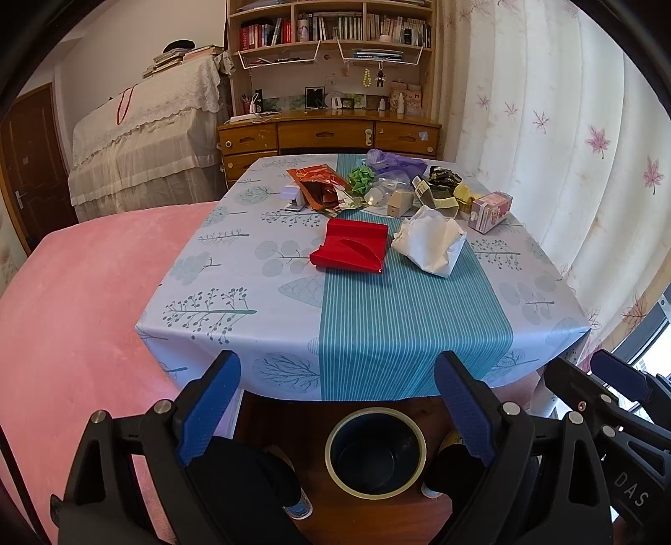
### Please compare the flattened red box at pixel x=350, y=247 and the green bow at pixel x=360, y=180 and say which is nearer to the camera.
the flattened red box

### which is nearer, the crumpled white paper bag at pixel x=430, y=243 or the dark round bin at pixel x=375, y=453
the crumpled white paper bag

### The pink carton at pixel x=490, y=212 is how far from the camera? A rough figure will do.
376 mm

